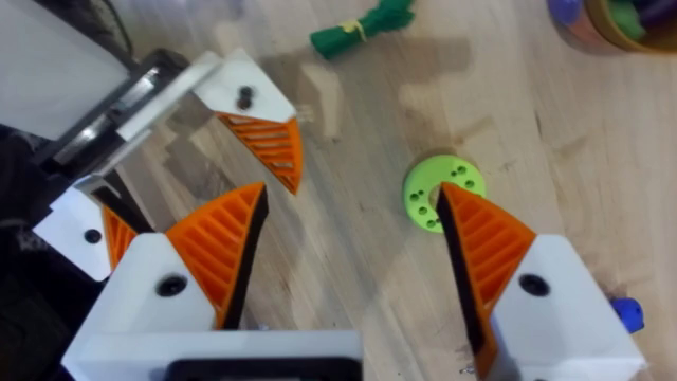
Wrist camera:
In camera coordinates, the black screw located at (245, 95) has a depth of 24.1 cm.
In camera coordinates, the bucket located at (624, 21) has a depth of 31.9 cm.
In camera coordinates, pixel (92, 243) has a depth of 25.1 cm.
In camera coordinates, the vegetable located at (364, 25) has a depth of 36.4 cm.
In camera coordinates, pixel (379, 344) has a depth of 51.4 cm.
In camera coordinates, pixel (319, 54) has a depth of 39.1 cm.
